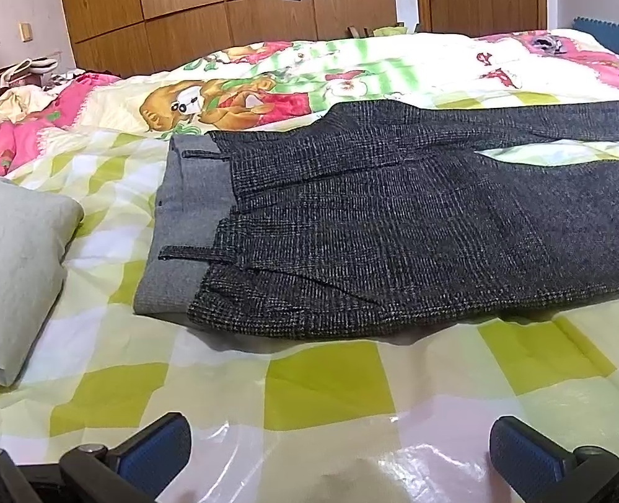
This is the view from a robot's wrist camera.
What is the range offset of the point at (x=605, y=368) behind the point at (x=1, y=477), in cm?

10.6 cm.

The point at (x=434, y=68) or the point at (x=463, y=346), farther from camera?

The point at (x=434, y=68).

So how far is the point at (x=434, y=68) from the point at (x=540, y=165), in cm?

41.0 cm.

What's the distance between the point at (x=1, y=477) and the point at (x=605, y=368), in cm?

22.7 cm.

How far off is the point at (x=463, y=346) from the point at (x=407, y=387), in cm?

4.1 cm.

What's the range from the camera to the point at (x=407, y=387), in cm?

18.8 cm.

